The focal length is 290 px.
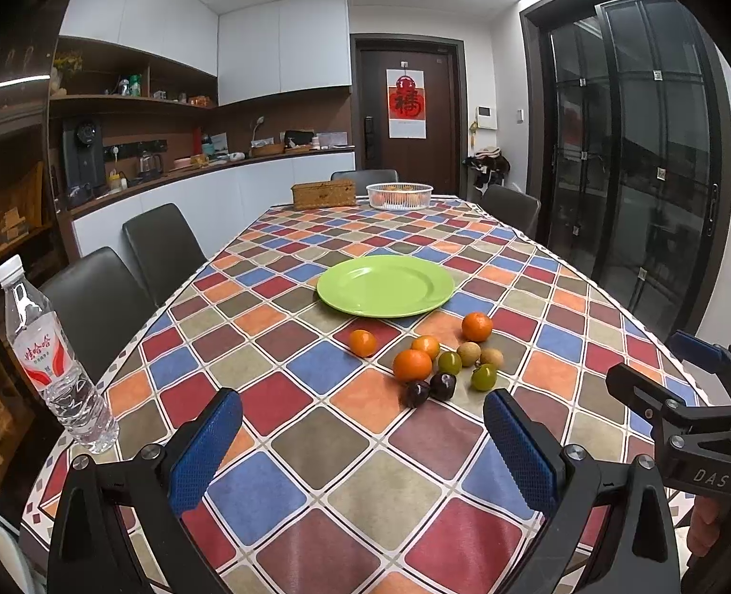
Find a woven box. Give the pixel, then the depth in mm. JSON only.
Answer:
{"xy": [323, 194], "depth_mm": 1111}

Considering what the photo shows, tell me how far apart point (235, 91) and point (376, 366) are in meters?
2.288

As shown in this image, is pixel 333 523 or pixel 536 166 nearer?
pixel 333 523

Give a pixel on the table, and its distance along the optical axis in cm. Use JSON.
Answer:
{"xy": [318, 497], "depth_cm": 18.7}

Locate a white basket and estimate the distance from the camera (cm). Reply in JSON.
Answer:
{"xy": [399, 195], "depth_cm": 102.8}

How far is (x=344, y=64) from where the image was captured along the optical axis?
1.604 meters

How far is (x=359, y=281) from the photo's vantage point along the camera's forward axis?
1.656 ft

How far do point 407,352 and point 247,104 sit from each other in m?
2.356

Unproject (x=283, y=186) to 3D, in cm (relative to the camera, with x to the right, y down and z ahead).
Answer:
(-61.4, -83.8, 203.9)

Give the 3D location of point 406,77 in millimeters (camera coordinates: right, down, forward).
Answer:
(365, -1944, 2050)

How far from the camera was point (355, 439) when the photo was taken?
0.785 ft

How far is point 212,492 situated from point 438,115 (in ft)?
9.309

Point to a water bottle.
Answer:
[51, 359]

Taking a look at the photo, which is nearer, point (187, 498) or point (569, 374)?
point (187, 498)

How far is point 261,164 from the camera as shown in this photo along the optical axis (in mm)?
1938

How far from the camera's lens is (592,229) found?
53.02 inches

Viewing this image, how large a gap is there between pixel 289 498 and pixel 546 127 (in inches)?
91.25

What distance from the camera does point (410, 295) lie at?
45.7 cm

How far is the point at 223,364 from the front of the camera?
33.1 centimetres

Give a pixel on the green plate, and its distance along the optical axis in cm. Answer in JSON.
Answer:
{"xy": [385, 286], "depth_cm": 49.1}

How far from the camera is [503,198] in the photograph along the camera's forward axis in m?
0.937

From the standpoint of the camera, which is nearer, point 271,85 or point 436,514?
point 436,514
